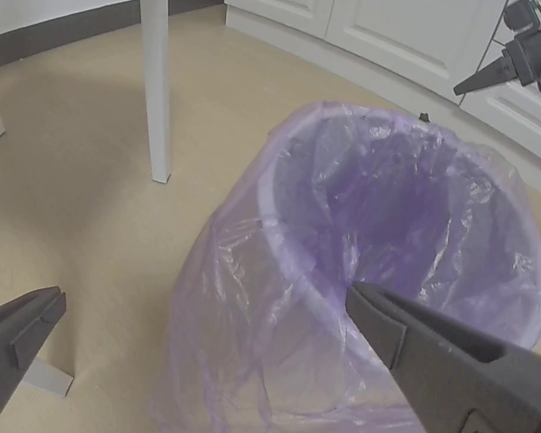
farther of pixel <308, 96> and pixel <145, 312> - Pixel <308, 96>.
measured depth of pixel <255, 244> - 0.167 m.
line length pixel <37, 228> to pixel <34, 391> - 0.227 m.
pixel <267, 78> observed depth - 0.759 m.
